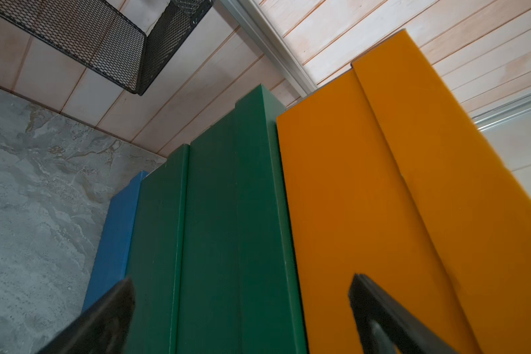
What would it take, sideways and vertically, for the arm to point at the orange shoebox located at (x=378, y=214)? Report lengths in mm. 78 millimetres right and 2 millimetres up to line up with the orange shoebox located at (x=378, y=214).
my fingertips and the blue shoebox located at (x=115, y=231): how far apart? Report lengths in mm. About 334 millimetres.
what's the forward distance to the orange shoebox located at (x=378, y=214) from the fingertips along the tool axis
Report lengths in mm. 39 millimetres more.
